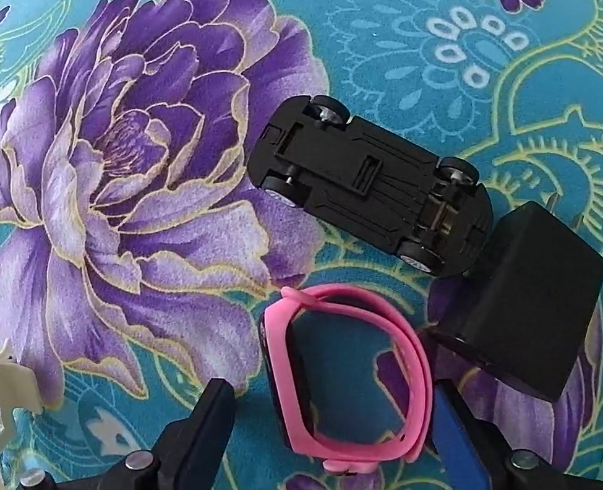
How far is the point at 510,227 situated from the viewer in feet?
0.342

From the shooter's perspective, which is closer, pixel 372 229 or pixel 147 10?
pixel 372 229

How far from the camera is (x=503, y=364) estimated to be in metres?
0.089

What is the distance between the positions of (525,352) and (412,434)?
44mm

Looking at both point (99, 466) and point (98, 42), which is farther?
point (98, 42)

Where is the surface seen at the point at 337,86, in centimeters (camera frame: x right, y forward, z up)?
(1.3, 13.6, 6.1)

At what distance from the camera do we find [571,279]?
9.3 cm

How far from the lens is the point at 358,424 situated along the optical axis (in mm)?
116

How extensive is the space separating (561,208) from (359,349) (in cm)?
9.4

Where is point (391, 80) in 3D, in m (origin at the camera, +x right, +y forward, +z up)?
(0.033, 0.133, 0.064)

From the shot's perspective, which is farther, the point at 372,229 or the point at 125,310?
the point at 125,310

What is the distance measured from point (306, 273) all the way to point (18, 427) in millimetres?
157

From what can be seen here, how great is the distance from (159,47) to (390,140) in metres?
0.120

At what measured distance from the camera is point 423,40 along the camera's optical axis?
0.133 metres

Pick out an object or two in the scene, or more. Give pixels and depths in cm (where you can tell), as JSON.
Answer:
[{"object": "pink watch band", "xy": [350, 374]}, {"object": "black power adapter", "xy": [521, 300], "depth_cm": 9.3}, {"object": "black toy car", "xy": [369, 185], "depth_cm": 10.5}]

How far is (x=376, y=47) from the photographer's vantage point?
136 mm

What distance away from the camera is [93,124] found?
0.150 m

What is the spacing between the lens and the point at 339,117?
4.26 inches
